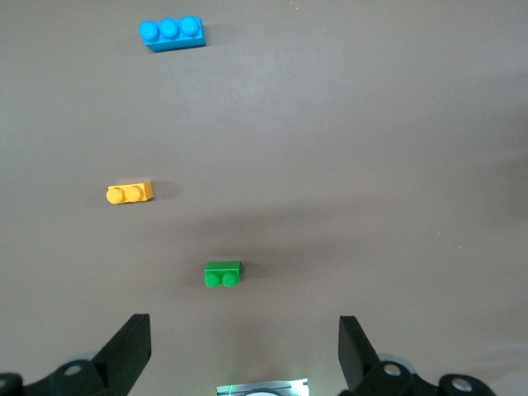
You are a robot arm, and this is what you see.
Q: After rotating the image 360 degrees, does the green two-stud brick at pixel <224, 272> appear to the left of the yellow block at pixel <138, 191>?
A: no
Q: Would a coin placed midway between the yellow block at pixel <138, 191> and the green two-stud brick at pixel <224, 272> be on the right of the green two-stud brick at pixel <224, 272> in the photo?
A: no
